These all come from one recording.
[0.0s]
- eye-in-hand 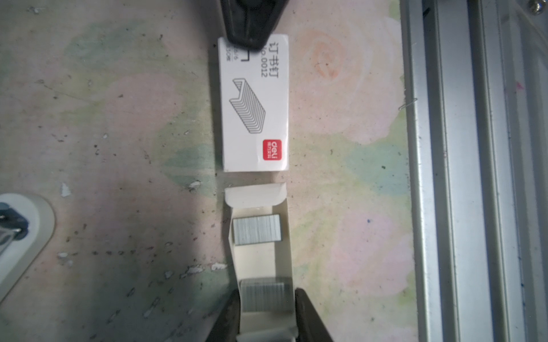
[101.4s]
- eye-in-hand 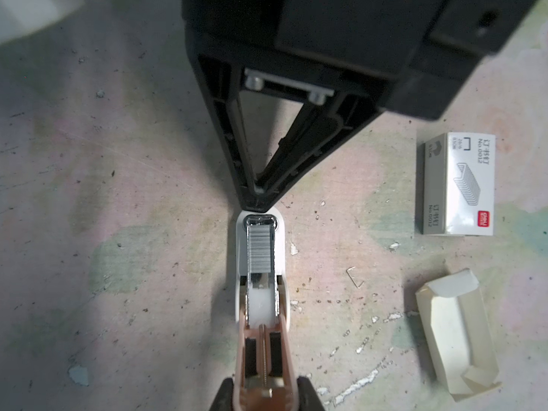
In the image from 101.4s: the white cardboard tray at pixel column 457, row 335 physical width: 3.9 centimetres
